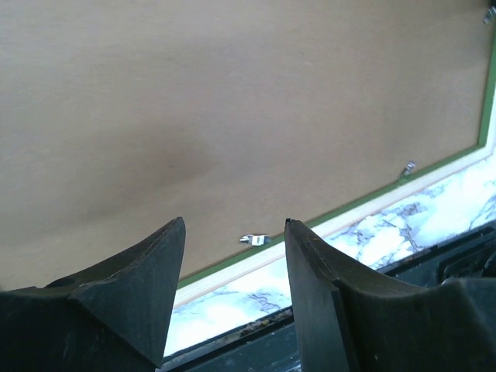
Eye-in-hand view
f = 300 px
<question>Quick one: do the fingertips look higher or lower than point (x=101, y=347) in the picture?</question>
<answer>higher</answer>
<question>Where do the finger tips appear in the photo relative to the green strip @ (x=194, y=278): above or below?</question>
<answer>above</answer>
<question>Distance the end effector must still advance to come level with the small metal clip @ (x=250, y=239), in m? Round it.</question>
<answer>0.04 m</answer>
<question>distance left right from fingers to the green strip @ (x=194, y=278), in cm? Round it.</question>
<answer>left: 4 cm</answer>
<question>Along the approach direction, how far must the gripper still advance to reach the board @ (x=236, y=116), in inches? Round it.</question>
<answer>3 in</answer>
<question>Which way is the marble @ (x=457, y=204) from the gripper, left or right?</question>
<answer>right</answer>
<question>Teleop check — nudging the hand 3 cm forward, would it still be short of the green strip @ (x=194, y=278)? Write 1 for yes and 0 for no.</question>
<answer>0</answer>
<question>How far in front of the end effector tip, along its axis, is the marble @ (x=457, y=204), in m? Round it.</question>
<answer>0.13 m</answer>
